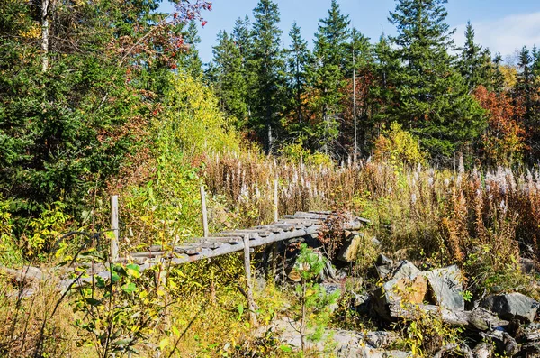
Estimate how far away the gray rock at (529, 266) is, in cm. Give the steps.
Opposite edges: (520, 265), (536, 265)
Physical span ≈ 24.8 cm
Apparent span = 536 − 520 = 16 px
Focal length ≈ 410 px
Depth = focal length × physical span / apparent span = 410 × 24.8 / 16 = 635.5 cm
